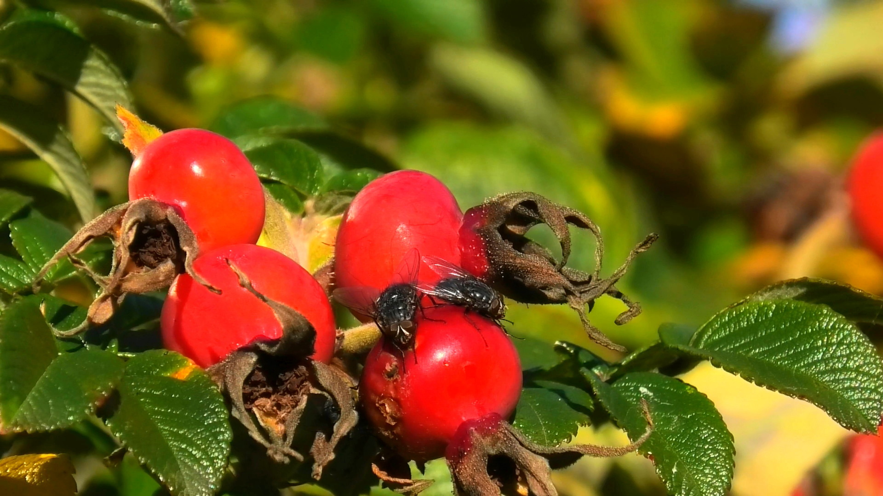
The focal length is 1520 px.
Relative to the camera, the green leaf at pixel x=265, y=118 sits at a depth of 23.9 centimeters.
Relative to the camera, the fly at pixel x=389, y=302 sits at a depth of 16.7 centimeters.
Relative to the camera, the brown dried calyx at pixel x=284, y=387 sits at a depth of 16.4 centimeters.
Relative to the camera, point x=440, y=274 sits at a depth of 17.3 centimeters.
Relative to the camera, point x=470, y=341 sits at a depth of 16.6 centimeters.
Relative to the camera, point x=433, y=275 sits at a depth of 17.4 centimeters.
